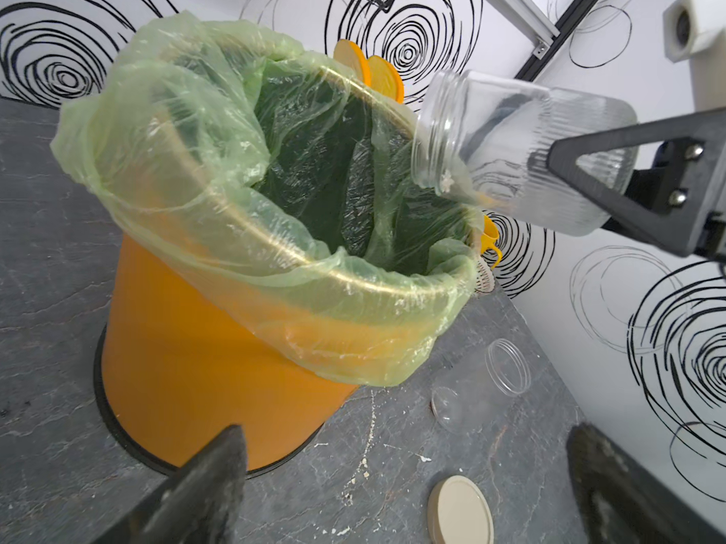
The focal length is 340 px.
Input: If we only count the gripper's forward direction, how far is the orange bucket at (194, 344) from the fingertips?
Output: Around 9.2 centimetres
Input: Estimate how much forward motion is left before the fingertips come level with the cream lid.
Output: Around 15.2 centimetres
Input: For the cream lid, what's the left/right correction for the gripper?
Output: 6.1 centimetres right
Input: In the wrist camera's image, what's the vertical gap between the cream lid and the gripper's pointing direction?
Output: 34.2 centimetres down
Input: Which way is the orange bucket from the gripper, left or right?
Output: Left
